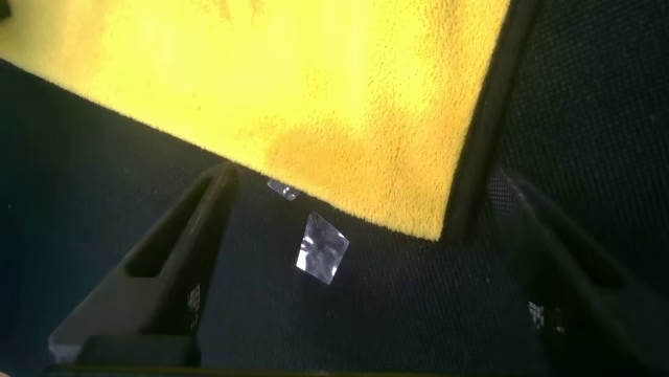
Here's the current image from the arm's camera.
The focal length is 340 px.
Answer this for the image: the surface at (x=134, y=310) closer to the camera than the surface at (x=331, y=42)?
yes
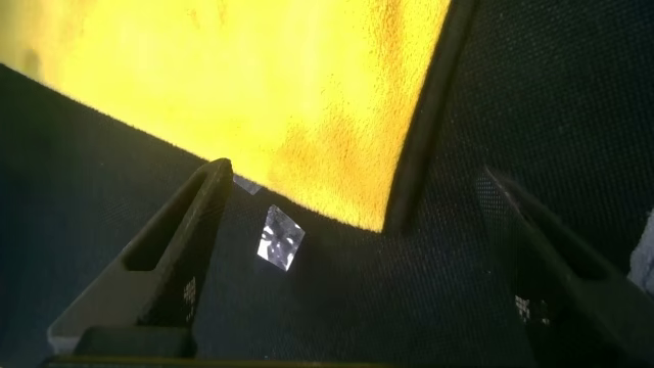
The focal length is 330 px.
Answer this for the image: the surface at (x=533, y=189) closer to the camera than the surface at (x=32, y=45)?
yes
